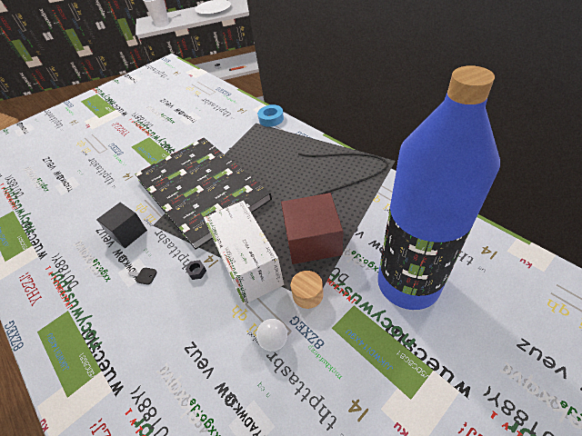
I want to know how far the bottle @ (438, 192) is from the camera.
A) 156mm
B) 311mm
C) 78mm
D) 39mm
=> B
Which one is deeper in the image, the cylinder @ (306, 289) or the point at (152, 194)?
A) the cylinder @ (306, 289)
B) the point at (152, 194)
=> B
Measured from the camera, is the point at (531, 133) farther than the point at (429, 292)?
A) No
B) Yes
=> B
Where along the depth axis is the box @ (313, 228), counting from the camera?
A) 506mm
B) 250mm
=> A
Camera-wise, the point at (144, 183) or the point at (200, 376), which is closer?
A) the point at (200, 376)
B) the point at (144, 183)
=> A
Tell me how far into the scene the point at (220, 155) sits, measured from the camera.
A) 705mm
B) 1436mm
=> A
Let me know the depth of the point at (201, 217).
A) 601mm
B) 336mm
=> A
